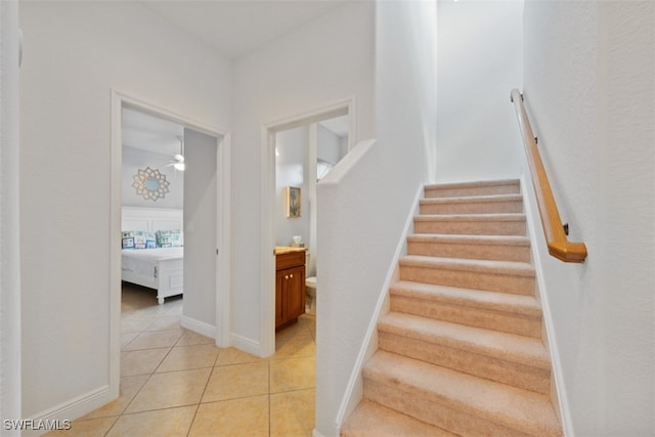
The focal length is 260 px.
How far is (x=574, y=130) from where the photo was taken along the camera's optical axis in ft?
3.19

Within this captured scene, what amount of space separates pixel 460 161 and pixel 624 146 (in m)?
3.09

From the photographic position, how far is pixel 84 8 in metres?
1.59

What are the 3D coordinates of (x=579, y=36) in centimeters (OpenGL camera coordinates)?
(89, 64, -91)

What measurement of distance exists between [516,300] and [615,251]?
1023 mm

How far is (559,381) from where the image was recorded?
3.59 feet

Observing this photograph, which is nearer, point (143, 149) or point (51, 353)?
point (51, 353)

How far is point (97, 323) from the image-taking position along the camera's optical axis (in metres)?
1.63

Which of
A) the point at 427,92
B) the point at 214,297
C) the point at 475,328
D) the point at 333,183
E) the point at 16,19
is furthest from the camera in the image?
the point at 427,92

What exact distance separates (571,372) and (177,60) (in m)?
3.06

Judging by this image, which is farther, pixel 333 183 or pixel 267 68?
pixel 267 68

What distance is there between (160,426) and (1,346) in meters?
1.55

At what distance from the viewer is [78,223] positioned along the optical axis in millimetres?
1559

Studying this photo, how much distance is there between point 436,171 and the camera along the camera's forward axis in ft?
11.9

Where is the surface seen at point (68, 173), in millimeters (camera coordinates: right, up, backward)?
(-1528, 265, -1518)

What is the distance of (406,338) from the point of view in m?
1.58

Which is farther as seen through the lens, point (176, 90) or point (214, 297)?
point (214, 297)

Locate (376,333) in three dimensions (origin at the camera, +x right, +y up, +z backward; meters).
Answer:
(0.31, -0.74, -1.66)

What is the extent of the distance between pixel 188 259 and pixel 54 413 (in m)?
1.53

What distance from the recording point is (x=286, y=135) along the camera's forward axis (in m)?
3.74

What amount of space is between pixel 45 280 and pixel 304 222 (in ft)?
9.68

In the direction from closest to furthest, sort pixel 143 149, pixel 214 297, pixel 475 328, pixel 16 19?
pixel 16 19 → pixel 475 328 → pixel 214 297 → pixel 143 149

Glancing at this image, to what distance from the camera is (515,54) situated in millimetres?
3172
